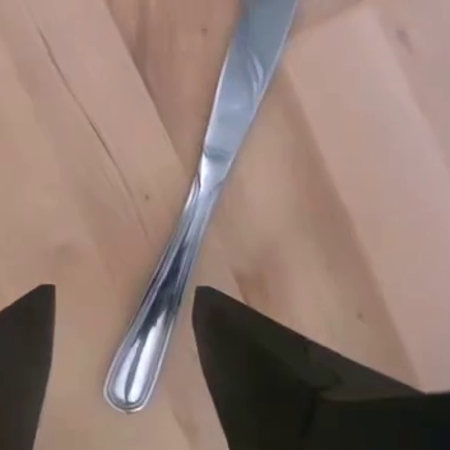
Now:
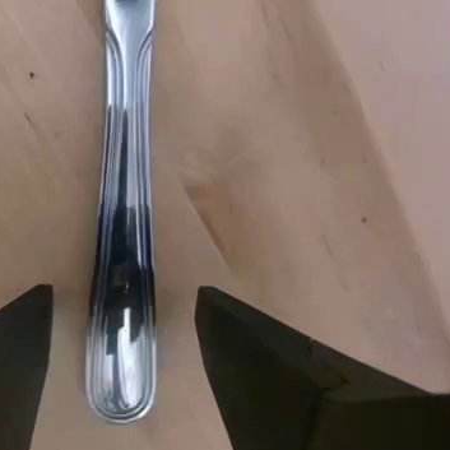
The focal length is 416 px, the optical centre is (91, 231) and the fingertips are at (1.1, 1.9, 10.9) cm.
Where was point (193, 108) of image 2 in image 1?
[242, 226]
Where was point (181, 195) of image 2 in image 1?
[230, 278]
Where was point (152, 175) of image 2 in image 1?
[200, 255]
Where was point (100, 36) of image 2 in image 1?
[191, 177]
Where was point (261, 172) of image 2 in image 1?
[287, 272]
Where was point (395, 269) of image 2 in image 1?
[382, 355]
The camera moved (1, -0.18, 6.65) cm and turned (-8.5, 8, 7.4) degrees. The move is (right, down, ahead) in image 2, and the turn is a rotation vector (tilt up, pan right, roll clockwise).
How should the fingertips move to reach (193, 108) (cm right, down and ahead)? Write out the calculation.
Same point in image 1: (242, 226)
Lens distortion: small
With the camera's turn undone = (242, 226) rotated by (8.5, -8, -7.4) degrees = (175, 150)
Disparity in y = 150 − 108 = 42 px
Pixels from centre = 150 − 231 = -81 px
Depth = (focal length × move down − pixels from centre × move ahead) / disparity = (416 × (-0.18) − (-81) × 6.65) / 42 = (-74.88 − (-538.65)) / 42 = 463.77 / 42 = 11.0 cm
Right of the camera = (x − centre x) × depth / focal length = (193 − 91) × 11.0 / 416 = 2.7 cm
Down from the camera = (y − centre y) × depth / focal length = (108 − 231) × 11.0 / 416 = -3.3 cm
From the fingertips = (right, down, depth) − fingertips = (2.7, -3.3, 11.0) − (1.1, 1.9, 10.9) = (1.6, -5.2, 0.1) cm
Between the fingers? no
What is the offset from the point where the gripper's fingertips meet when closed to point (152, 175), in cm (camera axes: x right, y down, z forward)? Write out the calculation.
Same point in image 1: (200, 255)
Lens distortion: too large to triangulate
Depth by eye ≈ 10.7 cm
Right of the camera = (x − centre x) × depth / focal length = (152 − 91) × 10.7 / 416 = 1.6 cm
Down from the camera = (y − centre y) × depth / focal length = (175 − 231) × 10.7 / 416 = -1.4 cm
From the fingertips = (right, down, depth) − fingertips = (1.6, -1.4, 10.7) − (1.1, 1.9, 10.9) = (0.5, -3.3, -0.2) cm
Between the fingers? no
